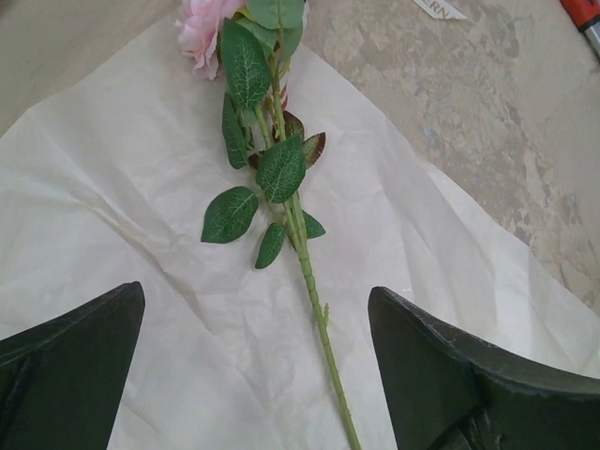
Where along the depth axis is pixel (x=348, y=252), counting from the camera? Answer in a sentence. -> The distance between the lens and pixel (x=348, y=252) is 0.282 meters.
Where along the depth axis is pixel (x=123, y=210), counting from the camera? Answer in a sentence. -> The distance between the lens and pixel (x=123, y=210) is 0.236 meters.
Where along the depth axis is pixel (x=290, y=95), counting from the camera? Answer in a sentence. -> The distance between the lens and pixel (x=290, y=95) is 0.297 meters.
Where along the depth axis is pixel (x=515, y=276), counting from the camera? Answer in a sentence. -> The distance between the lens and pixel (x=515, y=276) is 0.323 meters.
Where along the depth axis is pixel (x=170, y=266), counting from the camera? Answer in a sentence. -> The distance between the lens and pixel (x=170, y=266) is 0.239 meters.
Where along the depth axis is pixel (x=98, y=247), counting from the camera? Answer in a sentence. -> The distance between the lens and pixel (x=98, y=247) is 0.227 meters.
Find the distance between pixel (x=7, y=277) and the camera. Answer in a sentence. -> Looking through the camera, pixel (x=7, y=277) is about 0.210 meters away.
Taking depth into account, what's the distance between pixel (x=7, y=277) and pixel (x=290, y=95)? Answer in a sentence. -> The distance from pixel (x=7, y=277) to pixel (x=290, y=95) is 0.215 meters.
